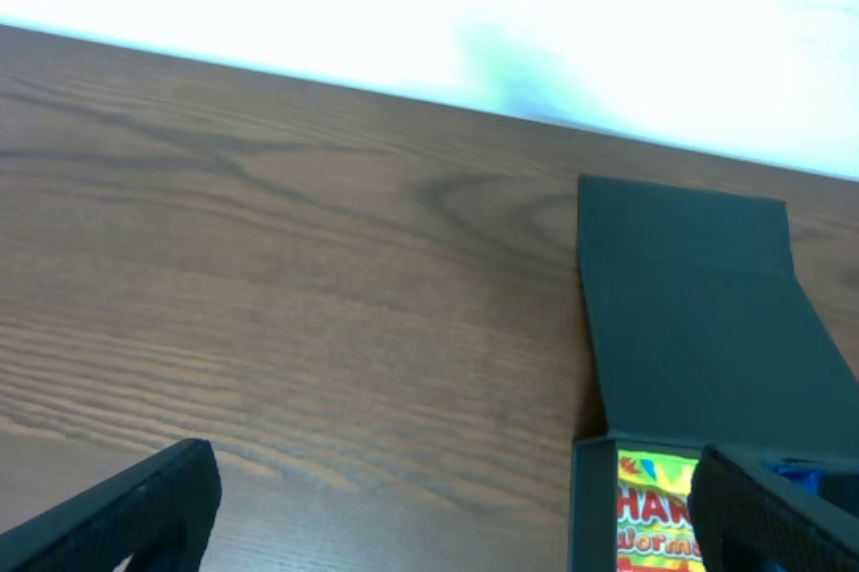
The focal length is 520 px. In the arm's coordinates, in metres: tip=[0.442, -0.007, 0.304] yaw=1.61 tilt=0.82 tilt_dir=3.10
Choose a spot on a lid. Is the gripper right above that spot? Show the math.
Lid: at (721, 366)
Spot straight below the gripper: (411, 478)
Offset right in the image ≈ 0.224 m
Offset up in the image ≈ 0.079 m
Image right, in the arm's axes = (cos(yaw), sin(yaw)) = (cos(1.61), sin(1.61)) = (-0.039, 0.999)
Image up, in the arm's axes = (-sin(yaw), cos(yaw)) = (-0.999, -0.039)
Move = offset right × image right + offset up × image up = 0.224 × (-0.039, 0.999) + 0.079 × (-0.999, -0.039) = (-0.088, 0.221) m
New position = tip + move = (0.442, -0.007) + (-0.088, 0.221) = (0.354, 0.214) m
Distance to move = √((-0.088)² + 0.221²) = 0.238 m
Lined up (within 0.02 m)? 0.238 ≥ 0.02, so no
